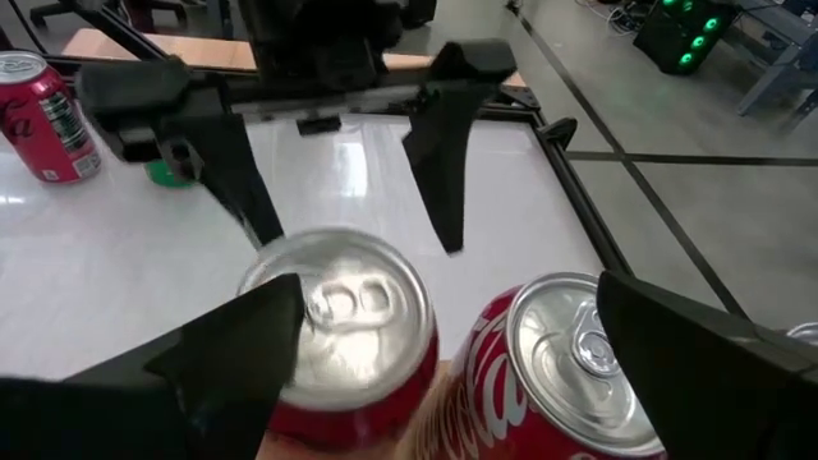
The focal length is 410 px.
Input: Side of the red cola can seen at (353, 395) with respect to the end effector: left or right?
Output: Left
